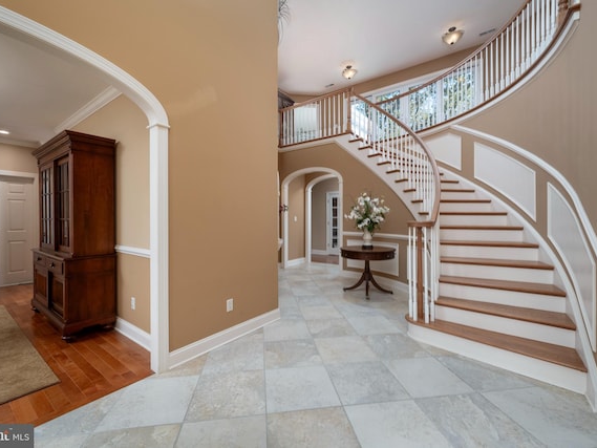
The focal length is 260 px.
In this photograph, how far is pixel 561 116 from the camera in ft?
7.68

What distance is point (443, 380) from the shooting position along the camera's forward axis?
194 cm

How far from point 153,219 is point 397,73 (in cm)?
679

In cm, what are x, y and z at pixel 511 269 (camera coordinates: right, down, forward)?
(224, 47, 273)

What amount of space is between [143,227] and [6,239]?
4331 millimetres

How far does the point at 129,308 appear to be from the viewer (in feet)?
8.95

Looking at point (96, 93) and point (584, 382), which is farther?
point (96, 93)

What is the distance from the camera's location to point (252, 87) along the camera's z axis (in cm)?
279

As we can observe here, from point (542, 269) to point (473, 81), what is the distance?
11.5ft

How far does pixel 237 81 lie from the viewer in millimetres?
2629

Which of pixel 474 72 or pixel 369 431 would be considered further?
pixel 474 72

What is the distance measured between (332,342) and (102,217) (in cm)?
276

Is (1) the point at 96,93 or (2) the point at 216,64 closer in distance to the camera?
(2) the point at 216,64

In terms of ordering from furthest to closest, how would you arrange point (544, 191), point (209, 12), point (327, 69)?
point (327, 69)
point (544, 191)
point (209, 12)

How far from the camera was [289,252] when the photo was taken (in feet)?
21.6

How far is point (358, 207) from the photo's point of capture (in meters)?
4.93

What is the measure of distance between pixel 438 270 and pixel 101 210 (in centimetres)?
369

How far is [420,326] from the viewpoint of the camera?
8.44 feet

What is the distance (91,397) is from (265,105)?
3003 millimetres

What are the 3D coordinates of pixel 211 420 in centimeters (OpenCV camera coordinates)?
(-53, 118, 156)

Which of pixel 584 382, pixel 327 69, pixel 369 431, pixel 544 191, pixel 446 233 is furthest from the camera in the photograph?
pixel 327 69

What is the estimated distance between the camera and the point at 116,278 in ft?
9.46

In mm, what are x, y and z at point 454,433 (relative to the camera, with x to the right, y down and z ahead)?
(882, 1184, 1463)
